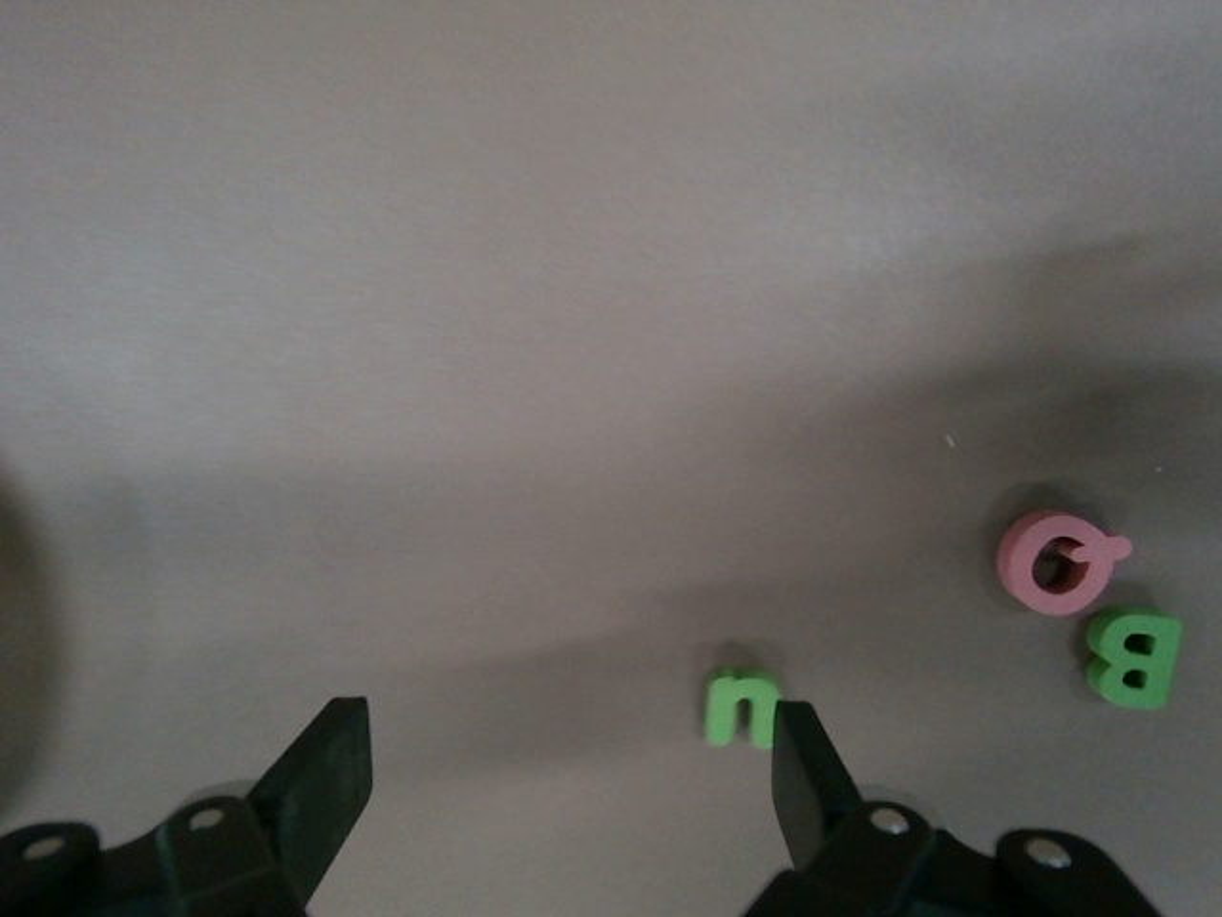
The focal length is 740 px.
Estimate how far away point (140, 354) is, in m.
0.230
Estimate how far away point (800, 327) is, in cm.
22.8
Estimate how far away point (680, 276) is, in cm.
22.6
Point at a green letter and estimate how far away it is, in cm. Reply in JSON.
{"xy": [1135, 640], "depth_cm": 24.0}
